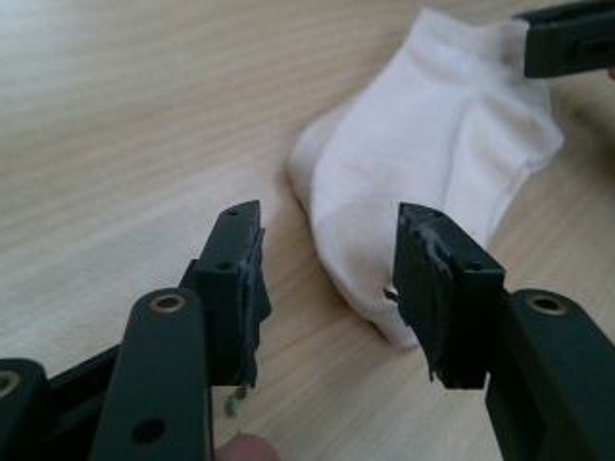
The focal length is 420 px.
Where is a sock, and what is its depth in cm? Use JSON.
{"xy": [418, 181], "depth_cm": 15.0}
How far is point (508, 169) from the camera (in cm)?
18.3
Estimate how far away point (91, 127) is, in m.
0.124
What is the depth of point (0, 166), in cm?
10.9
